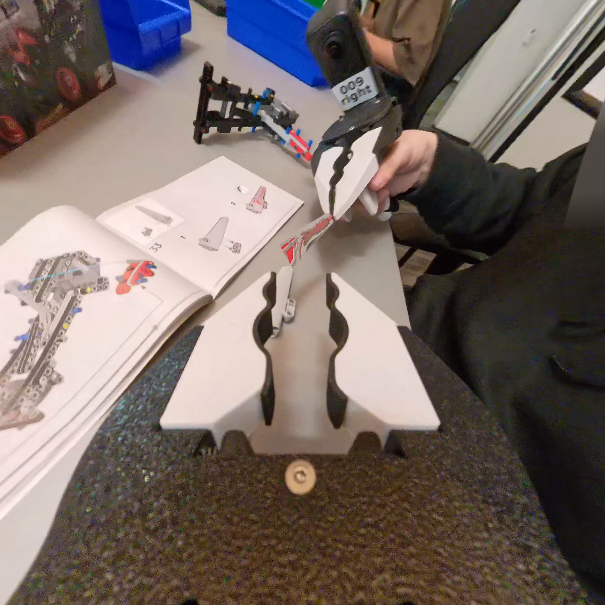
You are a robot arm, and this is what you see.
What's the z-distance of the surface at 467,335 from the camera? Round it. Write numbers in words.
Twenty-six centimetres.
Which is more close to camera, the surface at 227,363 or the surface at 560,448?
The surface at 227,363.
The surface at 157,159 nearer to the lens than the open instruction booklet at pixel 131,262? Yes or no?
No.
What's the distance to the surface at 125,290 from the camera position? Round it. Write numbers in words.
Eighteen centimetres.
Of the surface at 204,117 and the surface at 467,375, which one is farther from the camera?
The surface at 204,117.
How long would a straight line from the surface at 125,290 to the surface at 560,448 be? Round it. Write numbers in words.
Thirty-three centimetres.
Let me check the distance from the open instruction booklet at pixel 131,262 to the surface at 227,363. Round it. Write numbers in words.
Sixteen centimetres.
